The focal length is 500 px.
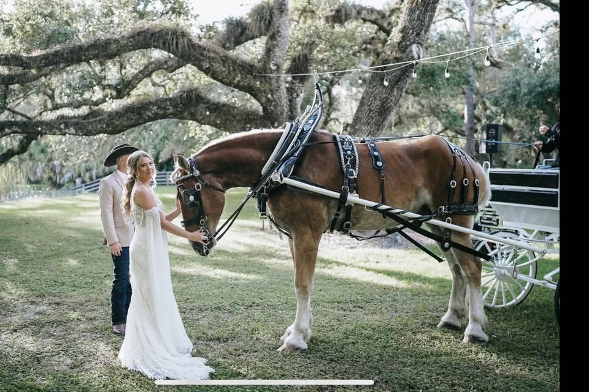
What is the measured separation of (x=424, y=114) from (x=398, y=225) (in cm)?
1482

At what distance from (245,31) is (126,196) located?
25.1 ft

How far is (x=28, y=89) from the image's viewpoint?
11.1 metres

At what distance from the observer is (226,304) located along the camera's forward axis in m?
5.95

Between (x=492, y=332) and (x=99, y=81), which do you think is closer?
(x=492, y=332)

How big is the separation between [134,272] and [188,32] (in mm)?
6455

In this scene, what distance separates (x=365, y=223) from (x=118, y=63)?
8.82 meters

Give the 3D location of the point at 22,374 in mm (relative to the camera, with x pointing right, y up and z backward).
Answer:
(-2122, -1395, -3893)

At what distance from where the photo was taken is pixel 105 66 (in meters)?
11.2

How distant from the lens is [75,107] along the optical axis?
36.8 ft

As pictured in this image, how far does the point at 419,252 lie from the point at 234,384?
6638 millimetres

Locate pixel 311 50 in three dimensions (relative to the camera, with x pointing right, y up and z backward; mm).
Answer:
(383, 3193, -10938)

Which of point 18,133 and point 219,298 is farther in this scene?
point 18,133

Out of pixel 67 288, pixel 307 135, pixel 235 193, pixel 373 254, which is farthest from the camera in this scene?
pixel 235 193

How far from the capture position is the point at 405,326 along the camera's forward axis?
514cm

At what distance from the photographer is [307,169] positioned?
14.7 ft

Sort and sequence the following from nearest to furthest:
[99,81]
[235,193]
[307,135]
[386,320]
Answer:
[307,135]
[386,320]
[99,81]
[235,193]

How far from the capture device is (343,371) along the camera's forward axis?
4.02 meters

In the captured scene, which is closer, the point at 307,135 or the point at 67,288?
the point at 307,135

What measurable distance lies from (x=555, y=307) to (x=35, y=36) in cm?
1026

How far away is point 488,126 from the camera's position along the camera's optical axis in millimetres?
11273

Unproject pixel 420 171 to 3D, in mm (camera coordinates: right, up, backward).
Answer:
(1225, 236, -4852)

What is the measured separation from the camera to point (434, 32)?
1550 centimetres
